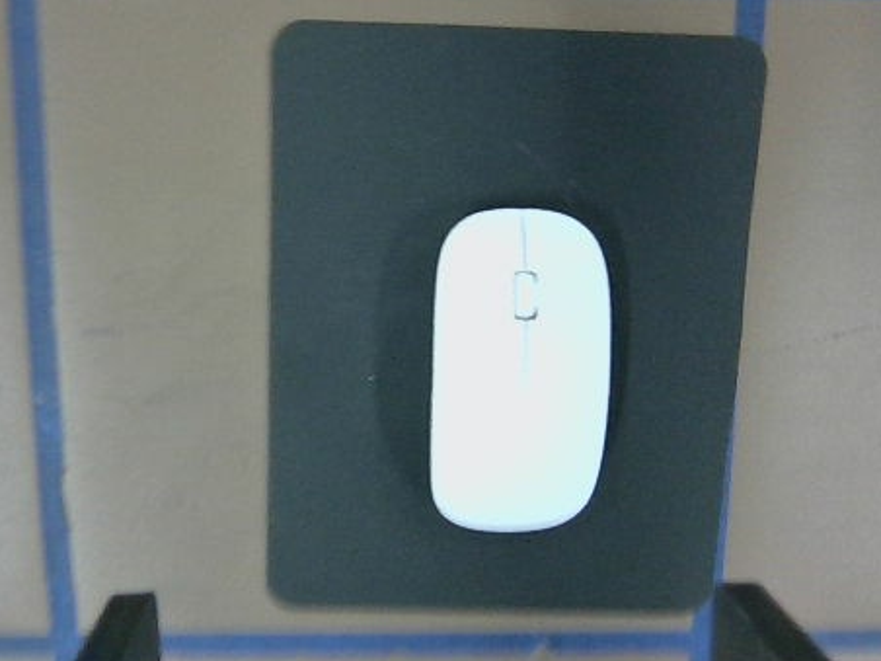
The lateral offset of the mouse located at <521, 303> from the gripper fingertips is 3.8 centimeters to the right.
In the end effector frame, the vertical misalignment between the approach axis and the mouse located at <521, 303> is 3.5 centimeters up.
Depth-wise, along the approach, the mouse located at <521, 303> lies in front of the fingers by 13.4 centimeters.
